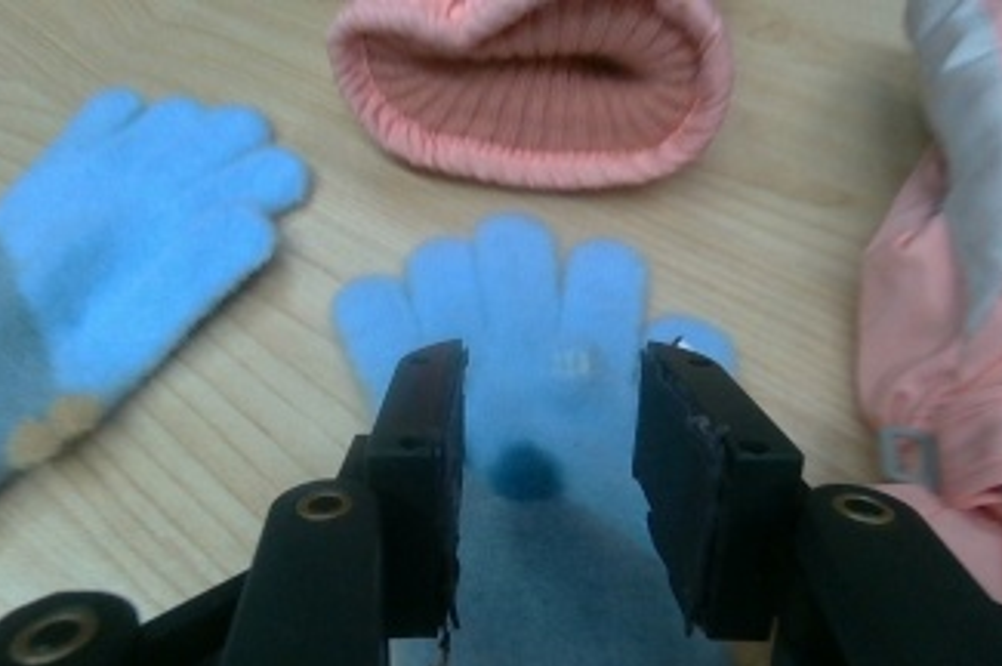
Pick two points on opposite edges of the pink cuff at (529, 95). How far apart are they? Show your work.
Real size ≈ 9.6 cm
Edge pixels: (343, 95), (729, 95)
Size in pixels = 729 - 343 = 386 px
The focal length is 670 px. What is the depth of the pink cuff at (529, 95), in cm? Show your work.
Depth = focal length * real size / size in pixels = 670 * 9.6 / 386 = 16.7 cm
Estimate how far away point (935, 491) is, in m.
0.108
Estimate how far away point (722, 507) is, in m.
0.071
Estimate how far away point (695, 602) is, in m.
0.077
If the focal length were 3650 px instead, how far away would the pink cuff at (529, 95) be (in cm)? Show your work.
Depth = focal length * real size / size in pixels = 3650 * 9.6 / 386 = 90.8 cm
